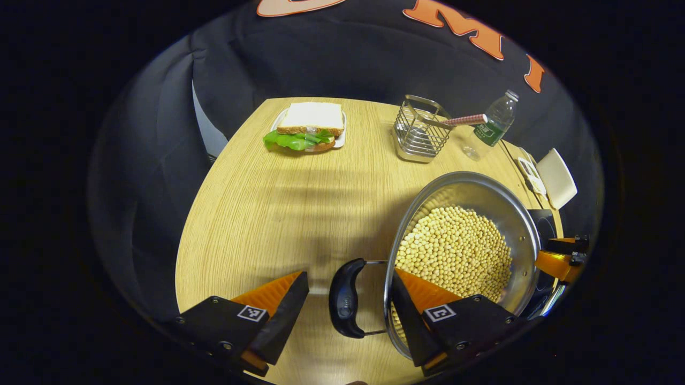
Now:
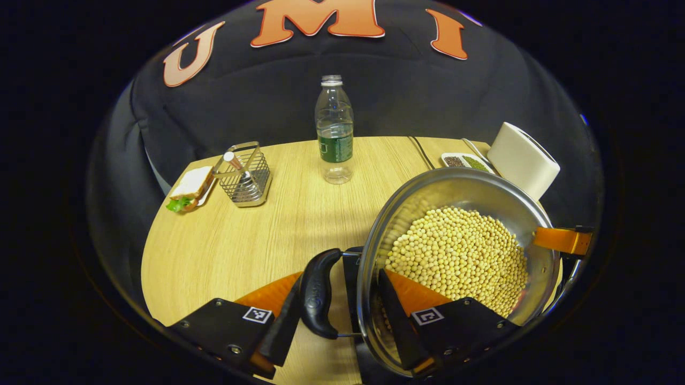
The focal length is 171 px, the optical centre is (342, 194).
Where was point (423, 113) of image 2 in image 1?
hidden
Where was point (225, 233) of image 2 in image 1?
[206, 197]
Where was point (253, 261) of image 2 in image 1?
[227, 224]
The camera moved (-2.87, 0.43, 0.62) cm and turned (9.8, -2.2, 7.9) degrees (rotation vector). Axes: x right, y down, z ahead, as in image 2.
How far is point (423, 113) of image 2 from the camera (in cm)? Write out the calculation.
Same point in image 1: hidden, so can't triangulate
Depth by eye ≈ 36.5 cm
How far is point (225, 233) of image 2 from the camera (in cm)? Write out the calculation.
Same point in image 1: (206, 197)
Lens distortion: too large to triangulate
Depth by eye ≈ 21.2 cm
